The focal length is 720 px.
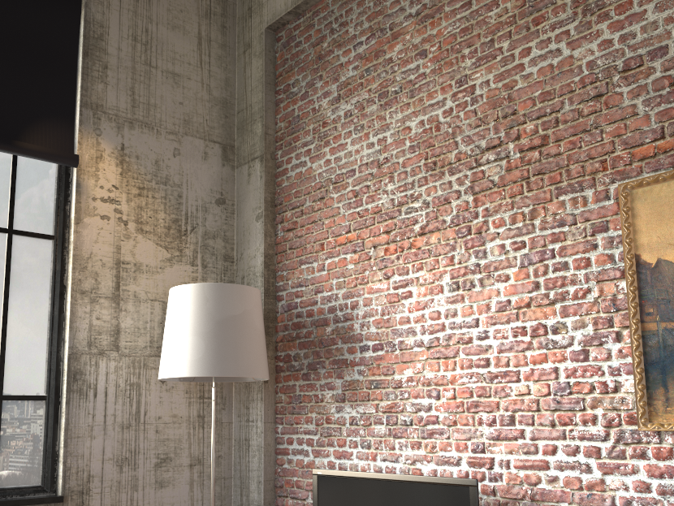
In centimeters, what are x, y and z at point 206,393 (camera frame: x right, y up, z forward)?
(-93, -101, 508)

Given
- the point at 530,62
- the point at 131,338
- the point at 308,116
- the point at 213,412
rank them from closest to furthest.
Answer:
the point at 530,62, the point at 213,412, the point at 131,338, the point at 308,116

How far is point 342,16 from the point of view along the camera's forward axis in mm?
5022

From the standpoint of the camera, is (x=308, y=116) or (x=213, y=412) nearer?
(x=213, y=412)

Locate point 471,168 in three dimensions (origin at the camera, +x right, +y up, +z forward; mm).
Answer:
(723, 453, 3944)

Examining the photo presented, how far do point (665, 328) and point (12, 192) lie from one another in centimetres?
381

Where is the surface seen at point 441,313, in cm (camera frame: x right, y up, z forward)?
(58, -33, 398)

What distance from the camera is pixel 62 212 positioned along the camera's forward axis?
4704 mm

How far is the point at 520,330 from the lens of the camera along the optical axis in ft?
11.7

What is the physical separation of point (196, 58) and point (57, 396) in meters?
2.72

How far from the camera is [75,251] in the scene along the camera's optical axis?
4631 millimetres

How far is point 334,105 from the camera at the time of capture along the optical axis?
496 cm

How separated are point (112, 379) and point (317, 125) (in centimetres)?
222

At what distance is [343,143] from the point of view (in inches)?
190

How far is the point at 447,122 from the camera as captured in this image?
4148 millimetres

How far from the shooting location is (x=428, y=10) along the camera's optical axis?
173 inches

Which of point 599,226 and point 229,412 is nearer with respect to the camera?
point 599,226

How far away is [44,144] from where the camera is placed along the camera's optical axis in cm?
459

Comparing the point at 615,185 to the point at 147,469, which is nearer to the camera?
the point at 615,185

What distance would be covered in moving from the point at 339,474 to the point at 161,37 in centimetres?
343

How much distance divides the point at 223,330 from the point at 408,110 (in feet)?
5.66

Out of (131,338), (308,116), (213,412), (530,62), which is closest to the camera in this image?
(530,62)

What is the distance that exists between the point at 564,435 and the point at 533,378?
309mm
